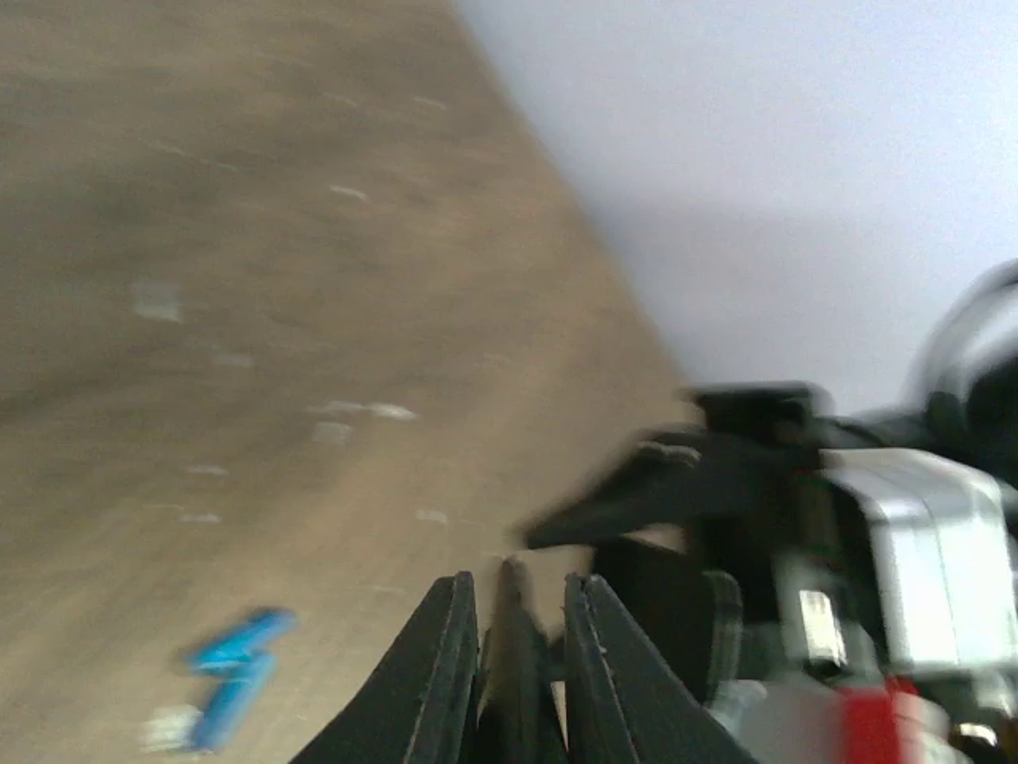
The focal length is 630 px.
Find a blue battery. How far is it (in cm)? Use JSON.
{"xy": [242, 685], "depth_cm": 27.6}
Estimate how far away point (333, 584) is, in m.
0.327
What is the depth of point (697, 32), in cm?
63.7
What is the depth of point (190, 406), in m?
0.304
